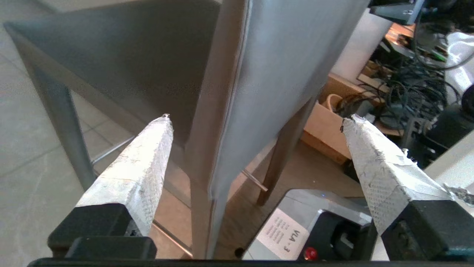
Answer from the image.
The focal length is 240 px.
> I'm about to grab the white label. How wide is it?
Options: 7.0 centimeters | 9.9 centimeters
9.9 centimeters
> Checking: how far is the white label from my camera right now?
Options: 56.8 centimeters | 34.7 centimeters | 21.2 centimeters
56.8 centimeters
